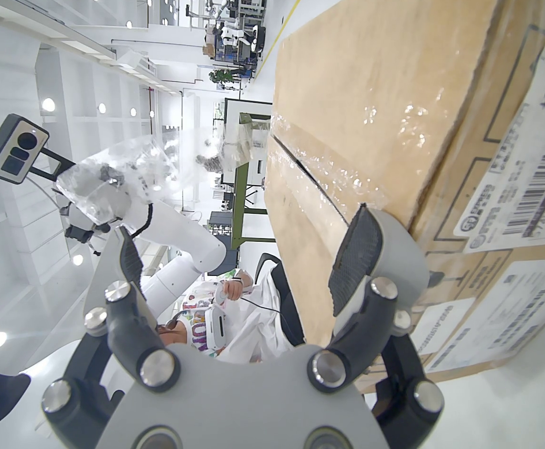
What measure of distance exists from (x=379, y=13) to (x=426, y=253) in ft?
0.344

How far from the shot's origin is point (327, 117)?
0.147m

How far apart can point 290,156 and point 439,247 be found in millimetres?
176

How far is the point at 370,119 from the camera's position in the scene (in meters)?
0.102

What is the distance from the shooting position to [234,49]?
4947 millimetres

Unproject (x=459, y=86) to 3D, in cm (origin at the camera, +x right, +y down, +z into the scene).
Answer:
(5.6, -4.1, 6.4)

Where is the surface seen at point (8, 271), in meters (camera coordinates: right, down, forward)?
(-4.550, 0.849, 3.333)

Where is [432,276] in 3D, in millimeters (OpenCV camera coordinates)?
(70, 23, 102)

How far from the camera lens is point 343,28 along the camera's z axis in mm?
119

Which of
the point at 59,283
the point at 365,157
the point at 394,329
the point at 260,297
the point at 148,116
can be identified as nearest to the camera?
the point at 394,329

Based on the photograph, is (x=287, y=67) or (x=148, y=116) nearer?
(x=287, y=67)

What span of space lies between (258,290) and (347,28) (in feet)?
2.979

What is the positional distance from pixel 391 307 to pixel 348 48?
0.129 metres

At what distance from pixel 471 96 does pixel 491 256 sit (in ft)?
0.250

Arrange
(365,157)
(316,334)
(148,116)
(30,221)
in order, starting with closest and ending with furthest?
(365,157)
(316,334)
(30,221)
(148,116)

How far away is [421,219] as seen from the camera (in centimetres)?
8.4

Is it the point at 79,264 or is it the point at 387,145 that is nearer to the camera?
the point at 387,145

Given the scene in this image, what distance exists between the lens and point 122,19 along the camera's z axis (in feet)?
15.838

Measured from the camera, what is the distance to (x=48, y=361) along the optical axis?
14.80 inches

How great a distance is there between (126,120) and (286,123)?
297.72 inches

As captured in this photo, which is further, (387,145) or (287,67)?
(287,67)

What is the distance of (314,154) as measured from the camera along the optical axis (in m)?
0.174

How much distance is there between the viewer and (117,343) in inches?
2.49
